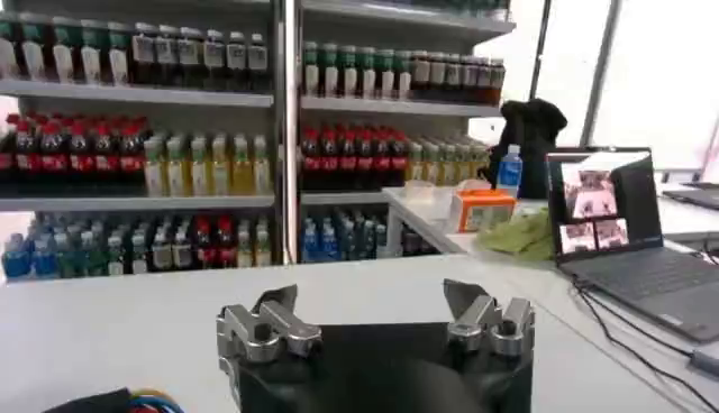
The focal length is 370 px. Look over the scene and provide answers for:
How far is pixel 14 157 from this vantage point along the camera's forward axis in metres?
1.16

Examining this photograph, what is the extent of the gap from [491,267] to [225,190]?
988 mm

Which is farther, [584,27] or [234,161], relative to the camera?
[584,27]

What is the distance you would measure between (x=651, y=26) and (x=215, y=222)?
2745mm

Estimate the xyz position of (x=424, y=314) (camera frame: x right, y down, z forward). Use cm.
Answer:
(9.1, 15.4, 56.5)

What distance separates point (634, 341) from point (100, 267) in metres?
1.53

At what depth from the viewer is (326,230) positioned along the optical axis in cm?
150.6

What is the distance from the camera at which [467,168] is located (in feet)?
5.26

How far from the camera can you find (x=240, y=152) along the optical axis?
133.3 cm

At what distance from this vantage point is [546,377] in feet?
1.47

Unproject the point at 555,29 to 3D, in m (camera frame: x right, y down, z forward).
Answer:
(1.134, -1.086, 2.181)

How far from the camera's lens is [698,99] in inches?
98.53

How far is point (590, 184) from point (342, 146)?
88.8cm

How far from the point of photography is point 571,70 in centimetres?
230.6

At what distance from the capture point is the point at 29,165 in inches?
45.67

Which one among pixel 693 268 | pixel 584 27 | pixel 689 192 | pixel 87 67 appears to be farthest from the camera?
pixel 584 27

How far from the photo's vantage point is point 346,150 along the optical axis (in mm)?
1449

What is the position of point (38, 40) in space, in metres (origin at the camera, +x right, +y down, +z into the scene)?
(-0.990, -0.524, 1.122)

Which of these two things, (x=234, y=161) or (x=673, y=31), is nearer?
(x=234, y=161)

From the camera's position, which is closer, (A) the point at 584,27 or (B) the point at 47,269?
(B) the point at 47,269

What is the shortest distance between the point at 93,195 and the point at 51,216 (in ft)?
1.25

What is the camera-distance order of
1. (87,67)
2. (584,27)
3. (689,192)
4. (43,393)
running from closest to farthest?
(43,393) → (87,67) → (689,192) → (584,27)

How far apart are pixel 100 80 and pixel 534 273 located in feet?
4.53
